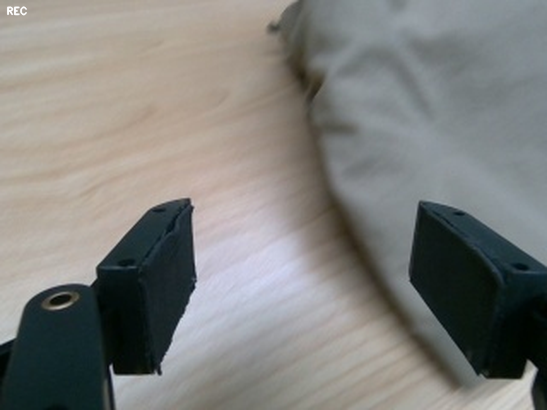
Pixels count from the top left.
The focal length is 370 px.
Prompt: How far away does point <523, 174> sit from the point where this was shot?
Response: about 19 cm

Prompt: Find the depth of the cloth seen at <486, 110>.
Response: about 20 cm

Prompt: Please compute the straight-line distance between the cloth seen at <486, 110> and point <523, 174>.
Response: about 4 cm

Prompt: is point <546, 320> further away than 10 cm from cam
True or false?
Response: false

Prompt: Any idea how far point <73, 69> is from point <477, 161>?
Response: about 23 cm

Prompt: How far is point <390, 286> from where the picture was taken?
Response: about 15 cm

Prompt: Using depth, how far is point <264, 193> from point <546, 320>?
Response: about 12 cm

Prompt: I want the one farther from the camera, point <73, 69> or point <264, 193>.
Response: point <73, 69>

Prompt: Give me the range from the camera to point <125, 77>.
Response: about 22 cm

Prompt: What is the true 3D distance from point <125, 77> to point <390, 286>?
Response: about 18 cm

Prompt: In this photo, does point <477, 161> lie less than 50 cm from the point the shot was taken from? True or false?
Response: true

